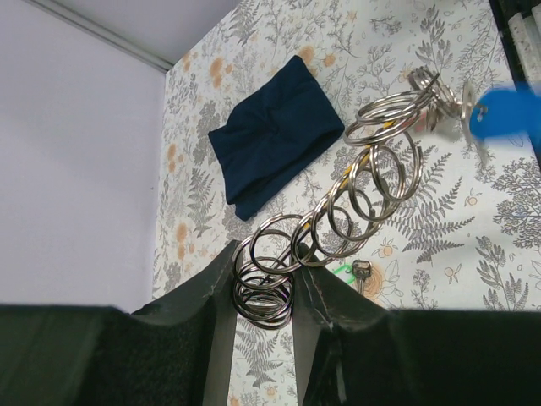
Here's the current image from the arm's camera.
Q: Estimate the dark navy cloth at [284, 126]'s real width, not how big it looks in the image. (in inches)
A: 8.3 in
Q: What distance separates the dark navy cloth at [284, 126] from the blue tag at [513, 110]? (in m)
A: 0.365 m
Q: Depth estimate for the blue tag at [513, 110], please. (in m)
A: 0.127 m
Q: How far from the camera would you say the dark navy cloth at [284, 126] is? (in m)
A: 0.475 m
